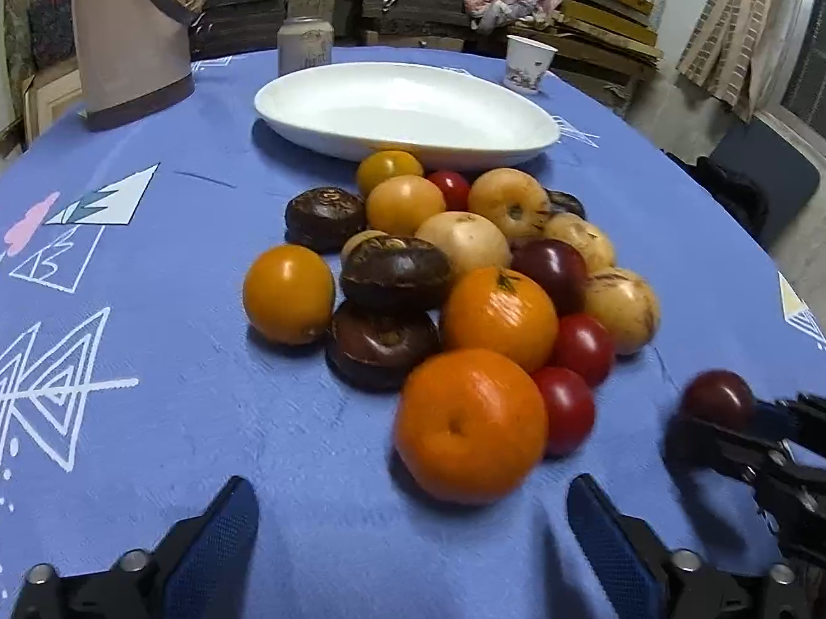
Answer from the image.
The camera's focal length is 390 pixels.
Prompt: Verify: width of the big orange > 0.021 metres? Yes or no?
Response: yes

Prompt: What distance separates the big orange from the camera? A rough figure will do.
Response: approx. 0.10 metres

